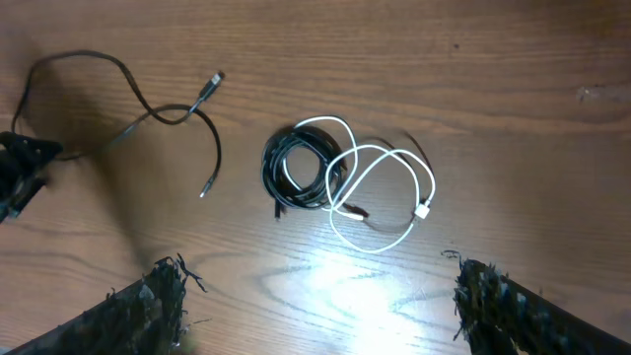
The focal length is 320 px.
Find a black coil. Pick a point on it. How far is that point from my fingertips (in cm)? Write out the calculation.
Where the fingertips would meet: at (311, 293), depth ≈ 9.5 cm
Black coil: at (308, 137), depth ≈ 40.5 cm
Forward = object depth − fingertip depth = 40.5 − 9.5 = 31.0 cm
Right of the fingertips ≈ -0.5 cm
Down from the fingertips ≈ -8.3 cm
Straight-line distance = √(forward² + right² + down²) = √(31.0² + (-0.5)² + (-8.3)²) = 32.1 cm
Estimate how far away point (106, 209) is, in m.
0.52
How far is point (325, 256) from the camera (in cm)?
42.6
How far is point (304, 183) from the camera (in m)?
0.42
